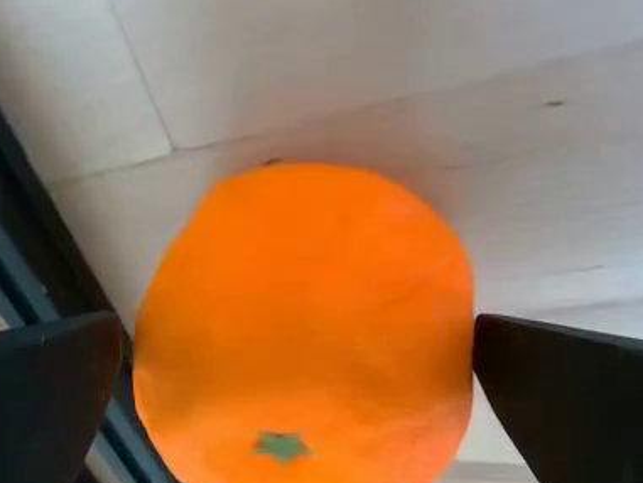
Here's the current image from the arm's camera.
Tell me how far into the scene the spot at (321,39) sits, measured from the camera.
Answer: 0.112 m
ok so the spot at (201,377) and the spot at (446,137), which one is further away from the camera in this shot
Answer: the spot at (446,137)
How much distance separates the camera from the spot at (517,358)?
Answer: 0.102 m
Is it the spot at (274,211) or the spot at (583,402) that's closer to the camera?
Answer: the spot at (583,402)
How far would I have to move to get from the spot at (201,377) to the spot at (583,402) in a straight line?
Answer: 0.062 m
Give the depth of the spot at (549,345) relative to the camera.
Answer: 0.093 m
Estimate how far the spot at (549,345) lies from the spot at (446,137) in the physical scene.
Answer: 0.049 m
